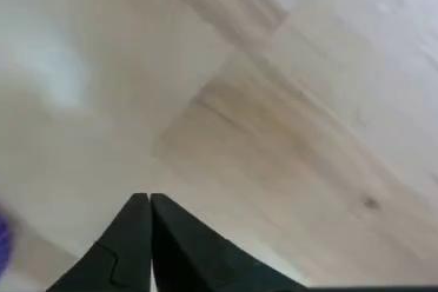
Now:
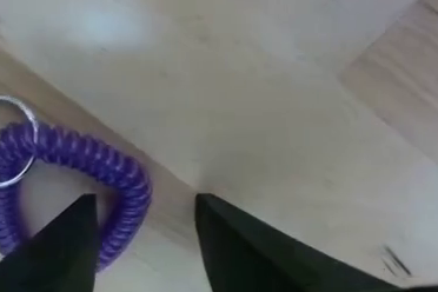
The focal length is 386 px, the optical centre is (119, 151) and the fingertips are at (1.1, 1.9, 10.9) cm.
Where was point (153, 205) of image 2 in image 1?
[15, 252]
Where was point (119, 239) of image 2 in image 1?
out of view
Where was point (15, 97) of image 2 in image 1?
out of view
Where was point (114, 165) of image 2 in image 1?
out of view
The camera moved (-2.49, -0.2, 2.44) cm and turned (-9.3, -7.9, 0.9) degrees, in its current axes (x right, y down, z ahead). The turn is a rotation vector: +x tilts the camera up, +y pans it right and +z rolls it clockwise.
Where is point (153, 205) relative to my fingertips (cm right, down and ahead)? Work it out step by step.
In image 1: (15, 252)
Lens distortion: small
With the camera's turn undone = (15, 252) rotated by (9.3, 7.9, -0.9) degrees = (74, 187)
Disparity in x = 74 - 153 = -79 px
Pixels from centre = 74 - 119 = -45 px
Depth = (focal length × move right - pixels from centre × move ahead) / disparity = (386 × (-2.49) - (-45) × 2.44) / (-79) = (-961.14 - (-109.8)) / (-79) = -851.34 / (-79) = 10.8 cm
Right of the camera = (x - centre x) × depth / focal length = (153 - 119) × 10.8 / 386 = 1.0 cm
Down from the camera = (y - centre y) × depth / focal length = (205 - 151) × 10.8 / 386 = 1.5 cm
From the fingertips = (right, down, depth) - fingertips = (1.0, 1.5, 10.8) - (1.1, 1.9, 10.9) = (-0.1, -0.4, -0.1) cm
Would the fingertips close on that exact spot? yes
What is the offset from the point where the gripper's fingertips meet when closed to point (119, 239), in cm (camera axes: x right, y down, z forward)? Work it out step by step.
In image 1: out of view, so can't triangulate
Estimated depth ≈ 10.6 cm
Right of the camera = (x - centre x) × depth / focal length = (119 - 119) × 10.6 / 386 = 0.0 cm
Down from the camera = (y - centre y) × depth / focal length = (239 - 151) × 10.6 / 386 = 2.4 cm
From the fingertips = (right, down, depth) - fingertips = (0.0, 2.4, 10.6) - (1.1, 1.9, 10.9) = (-1.1, 0.5, -0.3) cm
Would the fingertips close on that exact spot? yes
